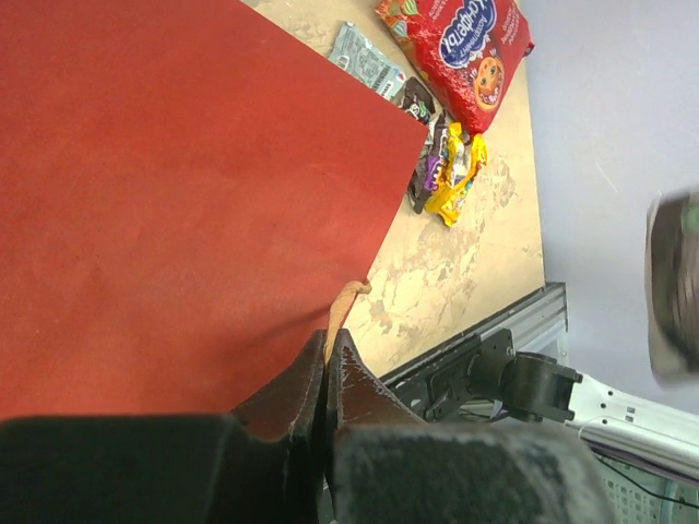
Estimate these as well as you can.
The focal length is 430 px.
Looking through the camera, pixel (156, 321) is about 15.5 centimeters away.
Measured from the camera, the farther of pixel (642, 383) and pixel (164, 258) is pixel (642, 383).
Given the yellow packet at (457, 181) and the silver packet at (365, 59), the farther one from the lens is the yellow packet.
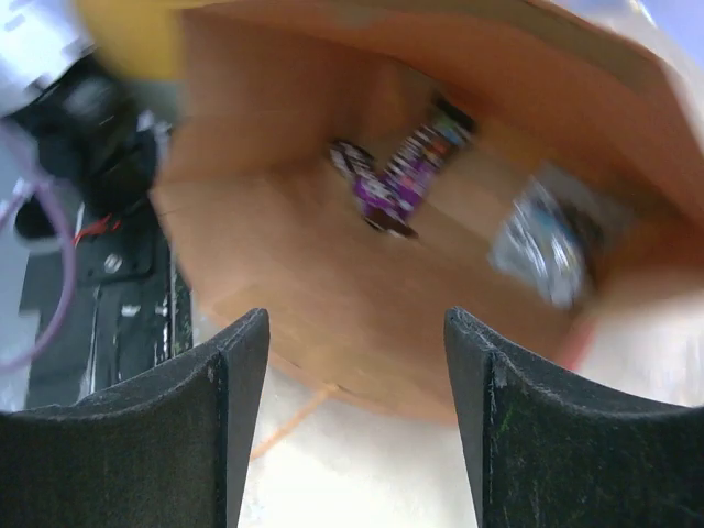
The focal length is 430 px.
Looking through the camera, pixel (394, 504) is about 31.4 centimeters away.
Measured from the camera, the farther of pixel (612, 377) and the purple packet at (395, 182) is the purple packet at (395, 182).
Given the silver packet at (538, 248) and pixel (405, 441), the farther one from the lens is the silver packet at (538, 248).
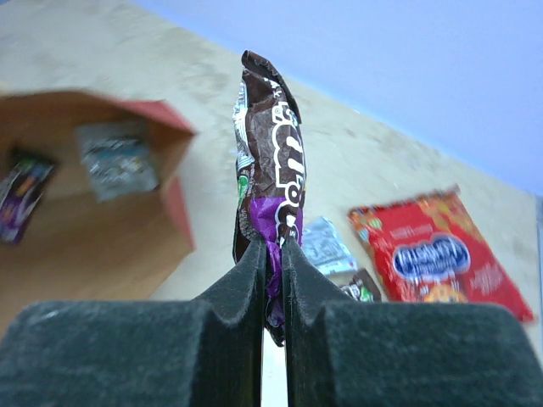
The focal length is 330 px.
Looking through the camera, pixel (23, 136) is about 42.8 centimeters away.
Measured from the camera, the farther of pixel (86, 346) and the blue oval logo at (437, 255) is the blue oval logo at (437, 255).
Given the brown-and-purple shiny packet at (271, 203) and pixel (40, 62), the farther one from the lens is pixel (40, 62).
